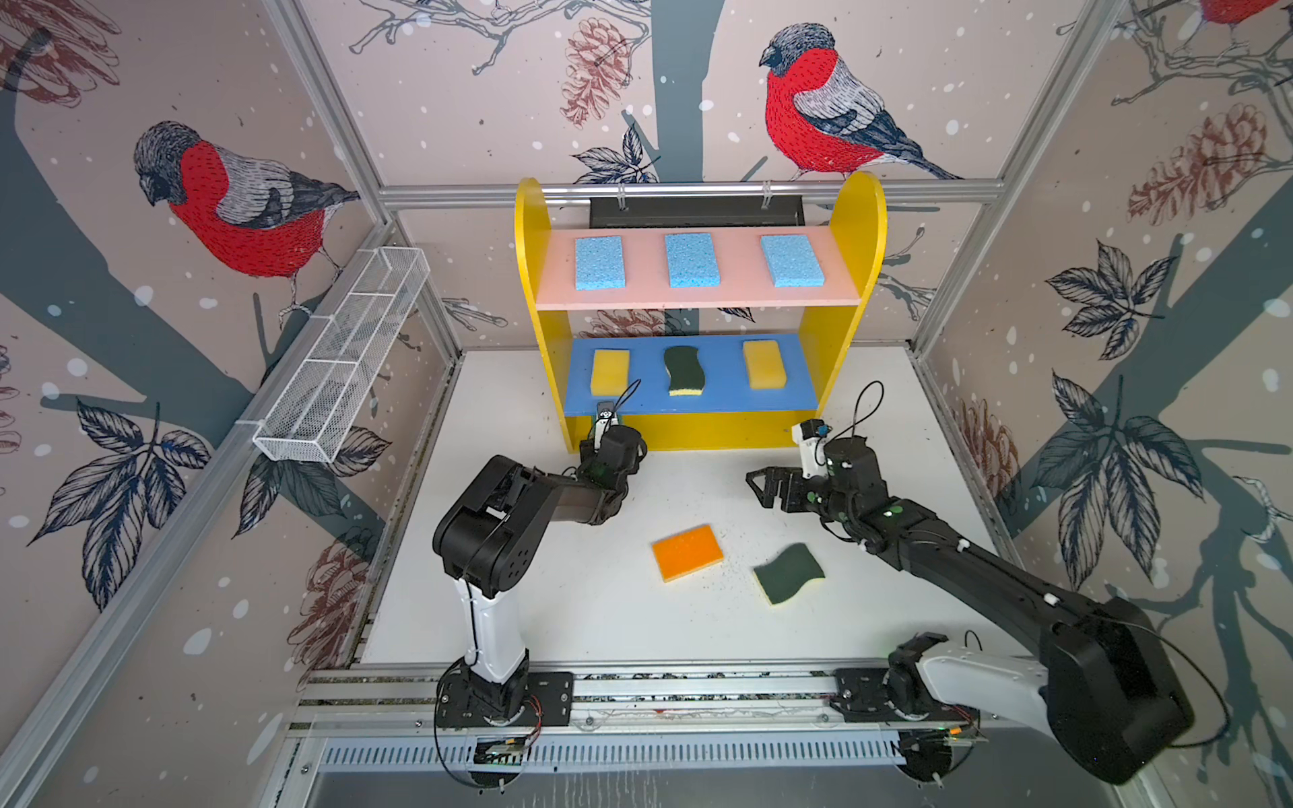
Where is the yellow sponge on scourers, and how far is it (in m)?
(766, 366), 0.975 m
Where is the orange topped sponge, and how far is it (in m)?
(679, 555), 0.880 m
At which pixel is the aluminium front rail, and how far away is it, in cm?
(376, 699), 76.2 cm
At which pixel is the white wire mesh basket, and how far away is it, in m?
(374, 314), 0.864 m
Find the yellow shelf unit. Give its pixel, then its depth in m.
(663, 392), 0.954 m
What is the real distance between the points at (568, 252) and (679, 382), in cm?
31.6
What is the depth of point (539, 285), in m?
0.761
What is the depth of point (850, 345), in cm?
80.6
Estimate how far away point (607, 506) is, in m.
0.749
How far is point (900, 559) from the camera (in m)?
0.599
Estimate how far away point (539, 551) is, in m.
0.554
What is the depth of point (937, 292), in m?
1.152
